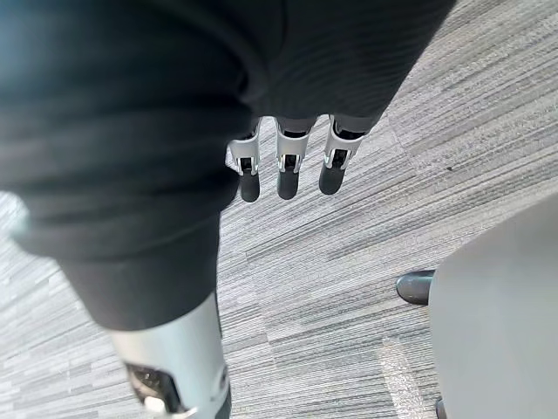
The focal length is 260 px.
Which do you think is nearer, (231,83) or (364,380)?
(231,83)

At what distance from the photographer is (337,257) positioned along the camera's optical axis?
616 mm

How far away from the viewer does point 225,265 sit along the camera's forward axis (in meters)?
0.760

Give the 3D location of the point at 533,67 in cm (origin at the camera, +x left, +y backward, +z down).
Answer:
(-49.4, -48.3, -28.9)

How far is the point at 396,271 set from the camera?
559 millimetres

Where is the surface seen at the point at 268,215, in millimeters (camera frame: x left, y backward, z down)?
(12, -713, -13)

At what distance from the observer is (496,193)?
19.21 inches

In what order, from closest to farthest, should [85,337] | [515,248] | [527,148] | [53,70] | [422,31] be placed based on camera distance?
[53,70]
[422,31]
[515,248]
[527,148]
[85,337]

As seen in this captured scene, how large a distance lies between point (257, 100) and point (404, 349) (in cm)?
61.5

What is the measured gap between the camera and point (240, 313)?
28.23 inches

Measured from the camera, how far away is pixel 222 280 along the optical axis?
757 millimetres

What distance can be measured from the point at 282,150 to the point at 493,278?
0.516 feet

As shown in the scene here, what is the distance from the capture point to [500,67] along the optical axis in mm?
507

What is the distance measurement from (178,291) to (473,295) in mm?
193

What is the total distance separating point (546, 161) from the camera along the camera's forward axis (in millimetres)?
455

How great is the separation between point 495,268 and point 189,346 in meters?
0.197

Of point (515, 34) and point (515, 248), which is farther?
point (515, 34)

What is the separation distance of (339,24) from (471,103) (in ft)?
2.080

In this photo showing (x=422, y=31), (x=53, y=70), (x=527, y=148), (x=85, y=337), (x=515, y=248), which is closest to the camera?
(x=53, y=70)

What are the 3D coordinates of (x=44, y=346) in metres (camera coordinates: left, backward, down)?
(1.015, -1.147, 0.564)

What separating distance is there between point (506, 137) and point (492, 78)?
0.125 metres

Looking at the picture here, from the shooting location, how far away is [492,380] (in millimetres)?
145

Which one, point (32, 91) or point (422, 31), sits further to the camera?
point (422, 31)
